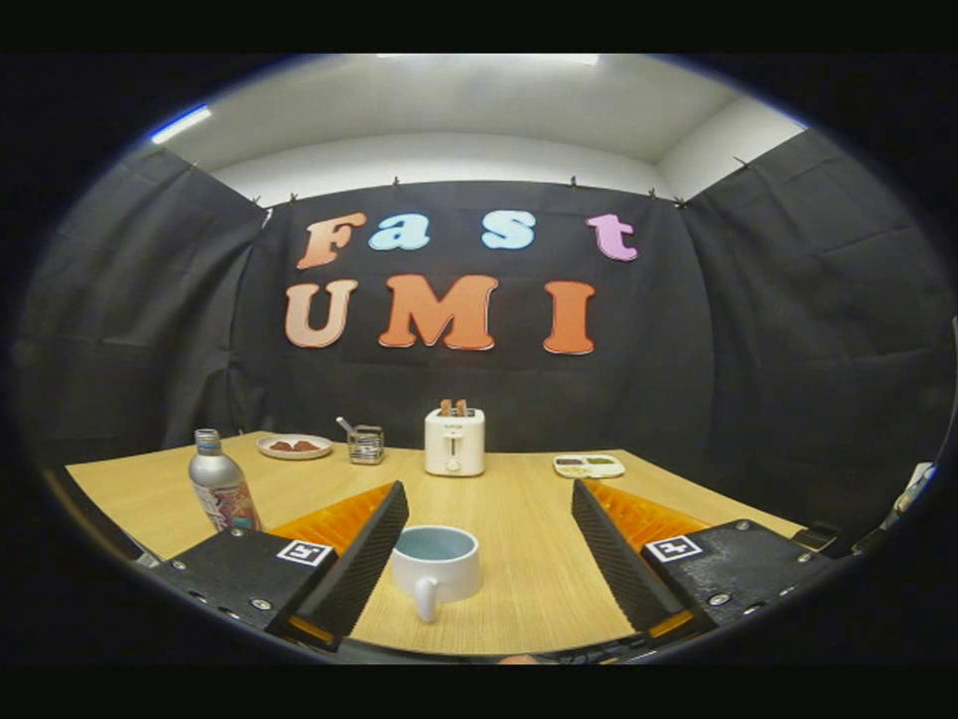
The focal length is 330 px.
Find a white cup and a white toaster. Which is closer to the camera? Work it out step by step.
White cup: pixel (436, 550), depth ≈ 28.2 cm
White toaster: pixel (454, 432), depth ≈ 64.1 cm
Comparison: 28.2 < 64.1
Closer: white cup
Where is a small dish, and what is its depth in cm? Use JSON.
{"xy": [272, 440], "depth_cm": 74.4}
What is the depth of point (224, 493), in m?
0.221
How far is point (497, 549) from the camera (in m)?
0.342
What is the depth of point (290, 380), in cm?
97.0
